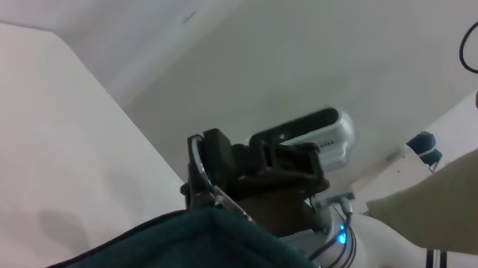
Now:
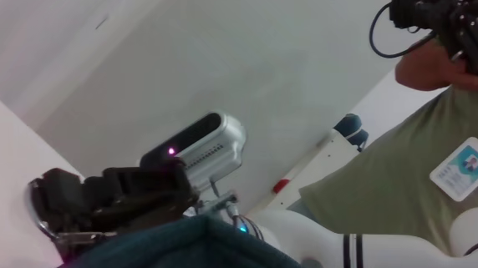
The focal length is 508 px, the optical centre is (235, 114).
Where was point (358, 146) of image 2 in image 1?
[429, 166]
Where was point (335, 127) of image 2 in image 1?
[408, 143]
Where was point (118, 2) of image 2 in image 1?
out of view
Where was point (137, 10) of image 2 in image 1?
[223, 7]
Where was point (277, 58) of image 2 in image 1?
[355, 66]
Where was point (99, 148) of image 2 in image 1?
[170, 137]
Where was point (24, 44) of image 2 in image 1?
[120, 30]
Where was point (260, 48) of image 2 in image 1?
[338, 55]
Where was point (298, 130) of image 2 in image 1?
[369, 142]
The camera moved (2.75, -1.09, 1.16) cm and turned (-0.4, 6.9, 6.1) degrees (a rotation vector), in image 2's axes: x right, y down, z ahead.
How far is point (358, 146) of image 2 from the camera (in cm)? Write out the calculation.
In image 1: (429, 166)
Lens distortion: small
Without the rotation = (429, 166) rotated by (0.4, -6.9, -6.1) degrees = (366, 144)
Shift in x = 366 - 358 = 8 px, too small to triangulate
Depth by eye ~ 183.2 cm
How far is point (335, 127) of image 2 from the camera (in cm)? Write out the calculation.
In image 1: (408, 143)
Lens distortion: small
Without the rotation = (408, 143) rotated by (0.4, -6.9, -6.1) degrees = (344, 124)
Shift in x = 344 - 335 = 9 px, too small to triangulate
Depth by eye ~ 166.1 cm
